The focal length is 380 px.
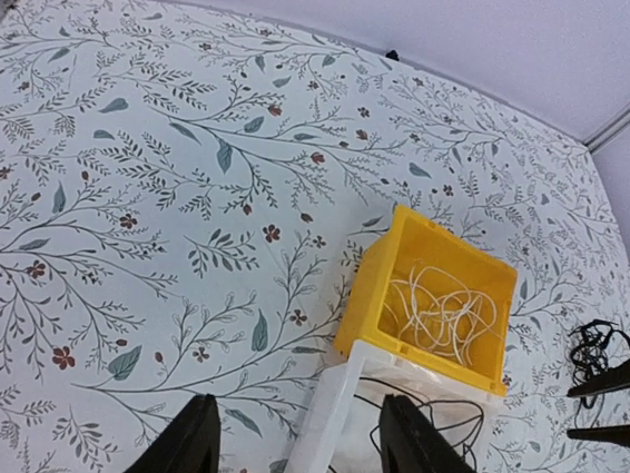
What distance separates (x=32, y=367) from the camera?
8.69 inches

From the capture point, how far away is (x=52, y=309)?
24.4 cm

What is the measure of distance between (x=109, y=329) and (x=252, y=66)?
33.2 cm

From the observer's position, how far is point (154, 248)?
29.5cm

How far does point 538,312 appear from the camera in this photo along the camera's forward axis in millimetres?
424

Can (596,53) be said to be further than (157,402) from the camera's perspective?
Yes

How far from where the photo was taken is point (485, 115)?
563 mm

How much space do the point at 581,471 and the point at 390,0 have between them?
0.703 metres

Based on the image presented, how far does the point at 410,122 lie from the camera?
475 millimetres

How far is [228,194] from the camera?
0.340m

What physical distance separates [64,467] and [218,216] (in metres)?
0.248

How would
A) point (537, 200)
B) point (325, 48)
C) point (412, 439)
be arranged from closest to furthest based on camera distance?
1. point (412, 439)
2. point (325, 48)
3. point (537, 200)

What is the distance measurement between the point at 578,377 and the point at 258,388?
0.427 metres

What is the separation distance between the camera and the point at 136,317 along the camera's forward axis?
0.880 ft

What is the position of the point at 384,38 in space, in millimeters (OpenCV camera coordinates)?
(111, -307, 530)

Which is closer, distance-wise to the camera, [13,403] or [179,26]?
[13,403]

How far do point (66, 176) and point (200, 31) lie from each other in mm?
257

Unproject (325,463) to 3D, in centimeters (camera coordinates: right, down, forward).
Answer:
(0.8, 13.7, 20.2)

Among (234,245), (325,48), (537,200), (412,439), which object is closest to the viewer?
(412,439)

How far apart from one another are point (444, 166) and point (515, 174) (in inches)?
6.06

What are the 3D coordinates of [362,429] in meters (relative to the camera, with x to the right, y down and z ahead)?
(0.041, 0.162, 0.290)

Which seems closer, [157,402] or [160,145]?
[157,402]

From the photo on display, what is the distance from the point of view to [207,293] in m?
0.297
